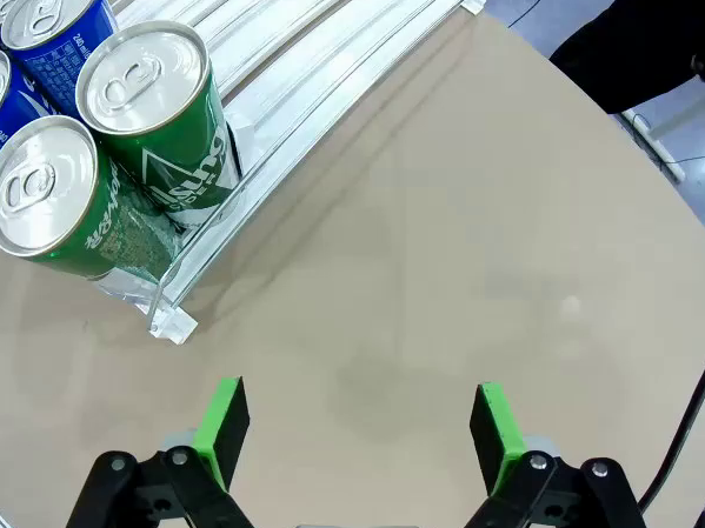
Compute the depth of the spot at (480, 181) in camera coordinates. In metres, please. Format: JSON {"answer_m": 0.295}
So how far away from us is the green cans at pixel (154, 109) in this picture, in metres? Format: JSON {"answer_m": 0.127}
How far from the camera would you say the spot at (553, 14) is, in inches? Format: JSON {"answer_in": 59.6}
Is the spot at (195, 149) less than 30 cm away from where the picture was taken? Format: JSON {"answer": true}
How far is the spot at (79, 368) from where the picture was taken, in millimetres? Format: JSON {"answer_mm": 233}
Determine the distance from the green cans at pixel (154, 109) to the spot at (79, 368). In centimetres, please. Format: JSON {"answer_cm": 19.7}
